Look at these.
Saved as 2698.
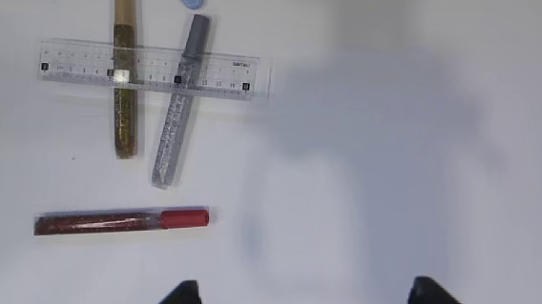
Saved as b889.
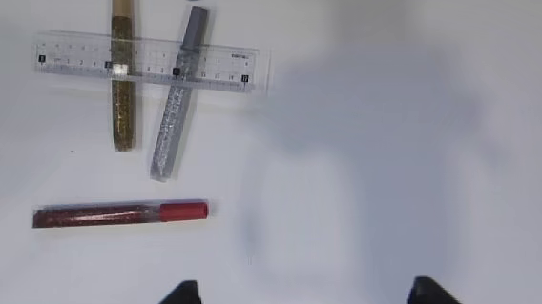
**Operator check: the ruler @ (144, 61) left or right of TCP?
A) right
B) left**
B

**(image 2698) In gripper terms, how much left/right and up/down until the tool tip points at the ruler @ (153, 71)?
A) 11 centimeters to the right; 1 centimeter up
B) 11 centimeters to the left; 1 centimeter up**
B

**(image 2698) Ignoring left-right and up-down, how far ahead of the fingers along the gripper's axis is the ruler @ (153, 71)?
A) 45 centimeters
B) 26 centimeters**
B

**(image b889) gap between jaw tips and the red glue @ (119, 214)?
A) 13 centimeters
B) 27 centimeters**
B

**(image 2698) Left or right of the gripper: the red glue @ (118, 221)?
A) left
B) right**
A

